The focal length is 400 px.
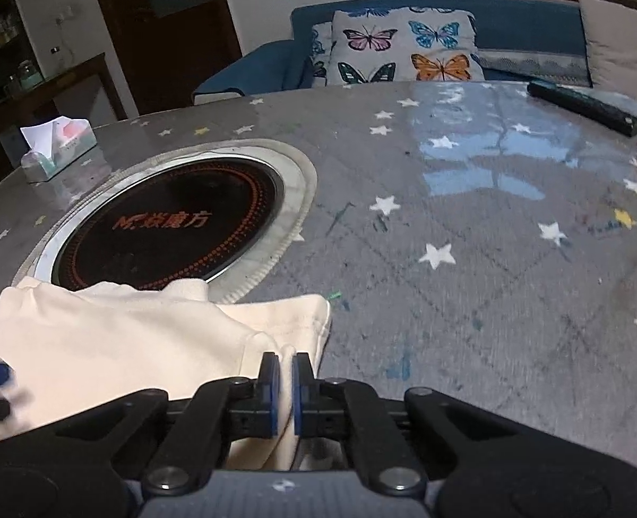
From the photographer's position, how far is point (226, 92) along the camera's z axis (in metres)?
1.241

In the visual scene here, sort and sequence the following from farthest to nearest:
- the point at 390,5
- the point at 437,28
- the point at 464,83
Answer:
1. the point at 390,5
2. the point at 437,28
3. the point at 464,83

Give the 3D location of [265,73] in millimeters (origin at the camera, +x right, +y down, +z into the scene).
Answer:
(-192, -717, 1392)

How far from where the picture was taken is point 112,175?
45.7 cm

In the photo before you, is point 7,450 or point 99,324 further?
point 99,324

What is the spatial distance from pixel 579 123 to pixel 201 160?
44.6 cm

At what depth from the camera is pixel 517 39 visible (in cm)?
136.0

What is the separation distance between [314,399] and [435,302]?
134 mm

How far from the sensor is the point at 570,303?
19.2 cm

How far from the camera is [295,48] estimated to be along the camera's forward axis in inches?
63.58

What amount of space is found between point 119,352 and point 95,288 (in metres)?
0.090

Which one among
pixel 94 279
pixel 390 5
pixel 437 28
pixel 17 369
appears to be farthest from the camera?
pixel 390 5

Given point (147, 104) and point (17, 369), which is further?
point (147, 104)

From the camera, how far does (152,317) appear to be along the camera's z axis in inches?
8.31

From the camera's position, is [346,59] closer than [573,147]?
No

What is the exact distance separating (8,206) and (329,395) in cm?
65.4

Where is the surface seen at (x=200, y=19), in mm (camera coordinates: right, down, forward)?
(-667, -1434, 1959)

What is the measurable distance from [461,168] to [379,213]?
0.314ft

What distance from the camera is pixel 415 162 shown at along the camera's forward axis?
33.7 cm

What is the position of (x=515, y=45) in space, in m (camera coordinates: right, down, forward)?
(0.877, -0.923, 1.379)

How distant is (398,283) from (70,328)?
212 mm

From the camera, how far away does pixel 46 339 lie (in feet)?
0.703

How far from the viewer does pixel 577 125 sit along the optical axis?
35.7 centimetres
